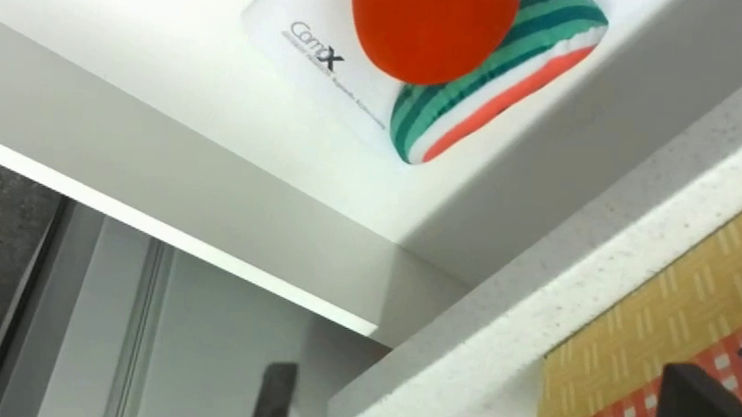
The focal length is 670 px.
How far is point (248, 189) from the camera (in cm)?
44.8
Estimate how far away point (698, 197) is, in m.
0.277
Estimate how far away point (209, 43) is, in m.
0.398
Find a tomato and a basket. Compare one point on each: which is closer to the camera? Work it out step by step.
Tomato: pixel (435, 24), depth: about 31.3 cm
Basket: pixel (724, 290), depth: about 26.3 cm
Compare the depths: 26.3 < 31.3
Answer: basket
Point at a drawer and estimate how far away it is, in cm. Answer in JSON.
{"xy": [153, 145], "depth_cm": 41.3}
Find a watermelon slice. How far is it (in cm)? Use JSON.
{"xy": [499, 86], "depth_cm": 36.3}
